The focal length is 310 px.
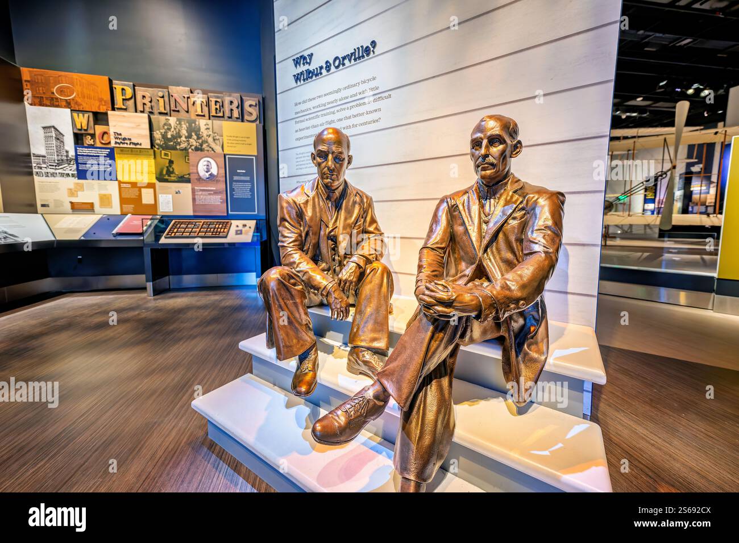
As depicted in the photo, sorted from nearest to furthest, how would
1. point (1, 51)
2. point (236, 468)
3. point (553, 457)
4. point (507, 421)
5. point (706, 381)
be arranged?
1. point (553, 457)
2. point (507, 421)
3. point (236, 468)
4. point (706, 381)
5. point (1, 51)

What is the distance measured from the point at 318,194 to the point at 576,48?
1788mm

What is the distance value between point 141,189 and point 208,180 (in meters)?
1.06

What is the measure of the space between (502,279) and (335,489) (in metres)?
1.00

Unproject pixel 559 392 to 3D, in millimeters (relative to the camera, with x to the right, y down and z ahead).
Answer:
(828, 530, 1335)

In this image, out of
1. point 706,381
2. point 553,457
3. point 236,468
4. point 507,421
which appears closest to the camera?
point 553,457

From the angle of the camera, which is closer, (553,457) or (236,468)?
(553,457)

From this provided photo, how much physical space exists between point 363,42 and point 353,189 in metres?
1.74

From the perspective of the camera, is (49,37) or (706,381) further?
(49,37)

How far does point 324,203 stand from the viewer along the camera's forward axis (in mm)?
2049

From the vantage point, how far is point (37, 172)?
4812 mm

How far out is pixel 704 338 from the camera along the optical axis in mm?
3012

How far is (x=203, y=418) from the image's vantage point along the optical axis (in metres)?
1.86

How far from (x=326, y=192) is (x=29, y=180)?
574cm

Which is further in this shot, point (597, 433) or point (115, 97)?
point (115, 97)

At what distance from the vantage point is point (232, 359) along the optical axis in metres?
2.60

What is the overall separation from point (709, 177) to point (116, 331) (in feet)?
50.4

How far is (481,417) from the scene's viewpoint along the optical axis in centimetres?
126

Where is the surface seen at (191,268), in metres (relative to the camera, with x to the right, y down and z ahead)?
(-3.18, -0.06, 5.45)

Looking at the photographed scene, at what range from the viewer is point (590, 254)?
1.89 metres

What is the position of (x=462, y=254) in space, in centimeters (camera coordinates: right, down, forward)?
(45, -8, 148)

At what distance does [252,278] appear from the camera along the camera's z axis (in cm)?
564

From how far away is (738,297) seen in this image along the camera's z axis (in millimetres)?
3816
